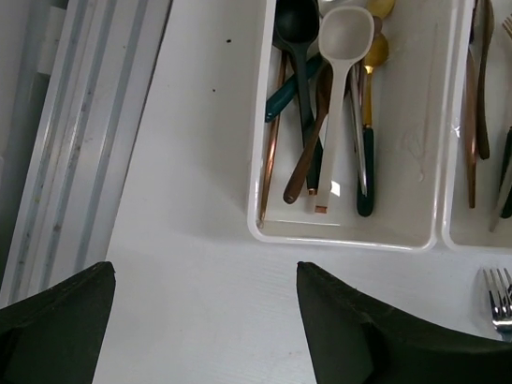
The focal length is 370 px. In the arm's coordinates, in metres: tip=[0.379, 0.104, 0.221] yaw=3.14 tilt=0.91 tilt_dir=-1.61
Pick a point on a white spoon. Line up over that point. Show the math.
White spoon: pixel (346, 35)
Spot straight below the gripper: (200, 251)
Offset right in the image ≈ 0.128 m
Offset up in the image ≈ 0.187 m
Image right, in the arm's axes = (cos(yaw), sin(yaw)) = (cos(3.14), sin(3.14)) = (-1.000, 0.002)
Image up, in the arm's axes = (-sin(yaw), cos(yaw)) = (-0.002, -1.000)
Move = offset right × image right + offset up × image up = 0.128 × (-1.000, 0.002) + 0.187 × (-0.002, -1.000) = (-0.128, -0.187) m
New position = tip + move = (0.379, 0.104) + (-0.128, -0.187) = (0.251, -0.083) m
Distance to move = √((-0.128)² + (-0.187)²) = 0.227 m
Lined up before moving (within 0.02 m)? 0.227 ≥ 0.02, so no
